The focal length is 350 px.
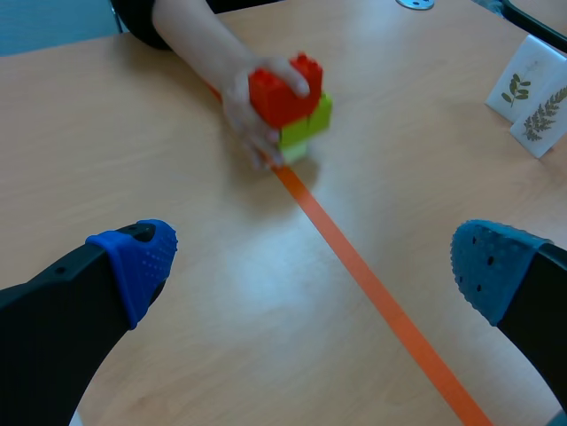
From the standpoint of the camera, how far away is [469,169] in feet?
1.317

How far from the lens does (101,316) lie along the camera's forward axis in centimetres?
8.2

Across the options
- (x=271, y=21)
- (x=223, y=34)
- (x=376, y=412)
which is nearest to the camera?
(x=376, y=412)

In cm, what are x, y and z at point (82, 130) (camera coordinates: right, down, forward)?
(-23.3, -10.2, 39.5)

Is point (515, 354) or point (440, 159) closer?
point (515, 354)

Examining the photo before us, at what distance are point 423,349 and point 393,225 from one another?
121mm

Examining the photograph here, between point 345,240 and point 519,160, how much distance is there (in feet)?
0.825

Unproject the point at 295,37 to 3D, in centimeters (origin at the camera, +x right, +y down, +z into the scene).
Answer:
(1.3, -27.5, 52.3)

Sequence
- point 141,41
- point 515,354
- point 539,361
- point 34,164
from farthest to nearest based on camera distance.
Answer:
1. point 141,41
2. point 34,164
3. point 515,354
4. point 539,361

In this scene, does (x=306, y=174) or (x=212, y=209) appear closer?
(x=212, y=209)

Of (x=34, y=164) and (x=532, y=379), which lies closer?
(x=532, y=379)

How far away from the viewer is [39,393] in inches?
2.56

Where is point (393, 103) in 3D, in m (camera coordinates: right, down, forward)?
(0.141, -0.152, 0.455)

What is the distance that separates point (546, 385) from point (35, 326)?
0.354 meters

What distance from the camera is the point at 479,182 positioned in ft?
1.287

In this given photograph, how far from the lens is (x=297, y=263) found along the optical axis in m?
0.324

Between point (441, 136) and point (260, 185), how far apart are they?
0.775ft

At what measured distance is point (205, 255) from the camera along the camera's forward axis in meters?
0.322

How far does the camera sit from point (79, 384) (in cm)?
7.6

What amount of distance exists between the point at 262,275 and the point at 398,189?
17.7cm

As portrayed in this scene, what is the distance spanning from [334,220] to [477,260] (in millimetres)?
256

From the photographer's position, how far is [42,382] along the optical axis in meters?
0.066

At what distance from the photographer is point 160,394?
25.9cm
